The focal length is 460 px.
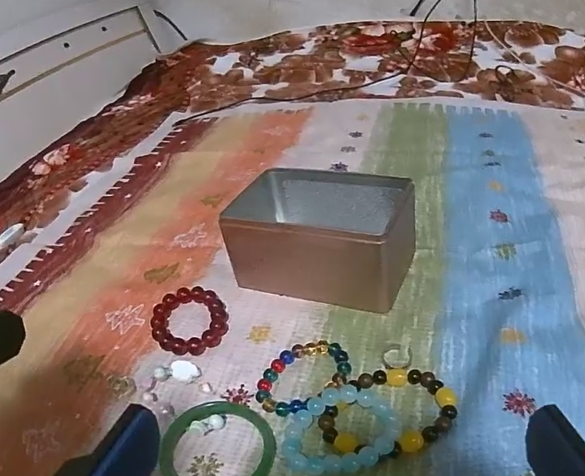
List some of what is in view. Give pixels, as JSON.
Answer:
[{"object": "green bangle", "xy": [218, 453]}, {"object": "multicolour bead bracelet", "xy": [303, 379]}, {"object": "small ring", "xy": [396, 356]}, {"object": "pale bead strand", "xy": [183, 375]}, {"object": "red bead bracelet", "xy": [188, 319]}, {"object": "light blue bead bracelet", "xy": [342, 434]}]

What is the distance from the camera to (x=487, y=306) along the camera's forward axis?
12.97 inches

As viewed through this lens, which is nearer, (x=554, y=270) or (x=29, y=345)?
(x=554, y=270)

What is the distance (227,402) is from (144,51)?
1231mm

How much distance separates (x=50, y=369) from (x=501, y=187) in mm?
491

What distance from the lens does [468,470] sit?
214mm

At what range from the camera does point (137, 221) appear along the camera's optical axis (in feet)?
1.818

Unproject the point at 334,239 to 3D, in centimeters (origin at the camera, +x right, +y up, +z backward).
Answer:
(3.0, -0.1, -32.8)

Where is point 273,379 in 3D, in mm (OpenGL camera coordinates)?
(-15, -99, -310)

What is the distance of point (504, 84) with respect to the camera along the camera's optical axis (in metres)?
0.796

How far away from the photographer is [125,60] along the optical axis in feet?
3.879

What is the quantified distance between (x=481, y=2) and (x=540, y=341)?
0.985m

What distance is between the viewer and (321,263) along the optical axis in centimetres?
34.8

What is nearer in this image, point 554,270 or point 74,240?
point 554,270

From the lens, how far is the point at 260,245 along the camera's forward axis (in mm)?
366

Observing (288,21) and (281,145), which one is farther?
(288,21)

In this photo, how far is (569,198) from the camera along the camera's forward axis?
0.435 m

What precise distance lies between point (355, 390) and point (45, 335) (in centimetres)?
29.9
